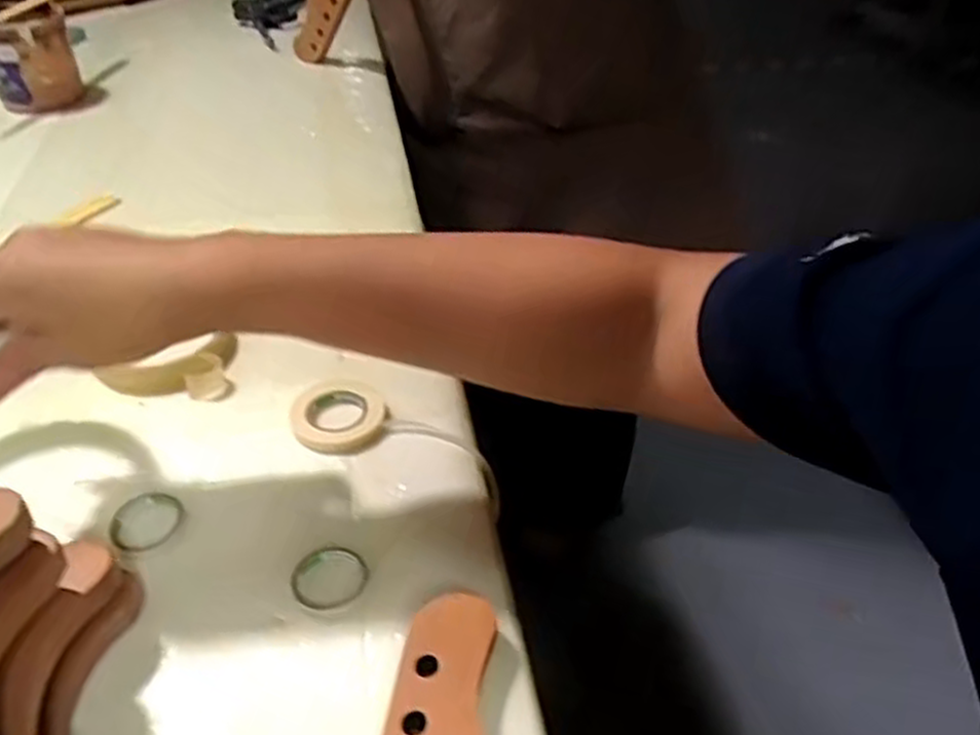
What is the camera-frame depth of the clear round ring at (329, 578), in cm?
37.4
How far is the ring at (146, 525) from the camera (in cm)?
39.8
